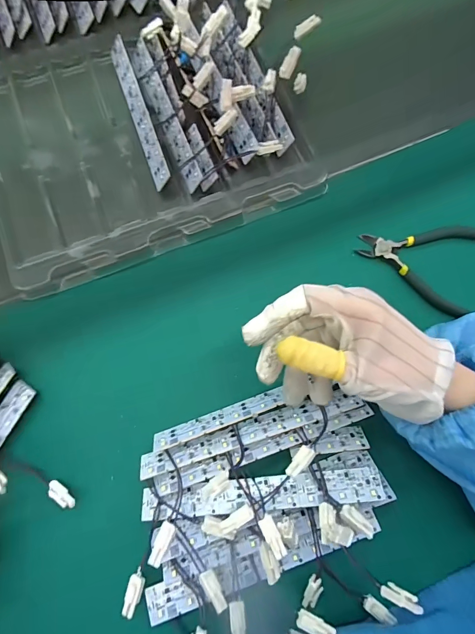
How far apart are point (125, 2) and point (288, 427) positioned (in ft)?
1.648

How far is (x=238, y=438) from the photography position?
0.961 feet

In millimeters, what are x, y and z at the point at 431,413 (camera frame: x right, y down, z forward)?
(119, 59, 218)

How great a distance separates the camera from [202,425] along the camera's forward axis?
0.979 ft

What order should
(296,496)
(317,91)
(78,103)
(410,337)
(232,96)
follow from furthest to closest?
(317,91) > (78,103) > (232,96) > (296,496) > (410,337)

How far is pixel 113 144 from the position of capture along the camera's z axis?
1.188 ft

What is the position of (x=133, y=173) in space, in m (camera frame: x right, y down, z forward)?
(-0.106, -0.146, 0.349)

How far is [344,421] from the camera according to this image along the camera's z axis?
0.298m

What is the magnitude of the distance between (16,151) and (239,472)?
387mm

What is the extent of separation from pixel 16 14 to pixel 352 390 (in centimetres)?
52.3

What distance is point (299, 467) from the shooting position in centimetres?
25.6

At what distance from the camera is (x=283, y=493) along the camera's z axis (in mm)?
283

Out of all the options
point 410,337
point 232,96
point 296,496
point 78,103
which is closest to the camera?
point 410,337

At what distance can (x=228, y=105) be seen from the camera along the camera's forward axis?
32.2 centimetres

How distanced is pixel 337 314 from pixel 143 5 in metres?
0.433

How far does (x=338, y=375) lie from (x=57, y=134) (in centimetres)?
37.4

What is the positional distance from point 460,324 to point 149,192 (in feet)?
1.007

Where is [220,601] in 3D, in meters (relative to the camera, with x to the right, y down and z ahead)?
(-0.012, 0.203, 0.254)

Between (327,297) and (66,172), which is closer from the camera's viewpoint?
(327,297)

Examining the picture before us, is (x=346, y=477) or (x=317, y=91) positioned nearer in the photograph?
(x=346, y=477)

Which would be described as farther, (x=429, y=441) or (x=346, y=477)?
(x=346, y=477)

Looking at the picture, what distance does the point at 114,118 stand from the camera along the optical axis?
371mm

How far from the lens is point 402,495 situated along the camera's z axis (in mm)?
303
